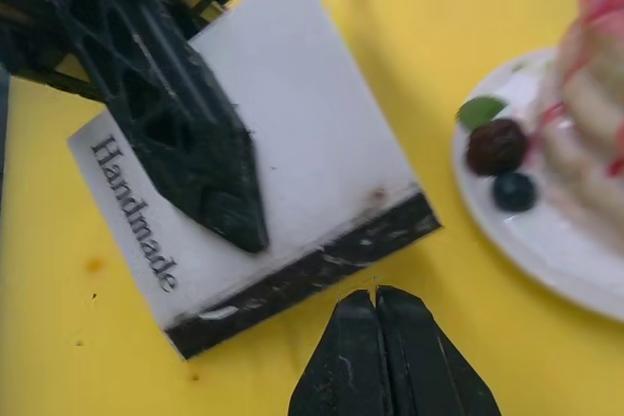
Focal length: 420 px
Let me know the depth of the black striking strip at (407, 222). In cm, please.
roughly 10 cm

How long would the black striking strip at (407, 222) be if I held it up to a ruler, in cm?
roughly 7 cm

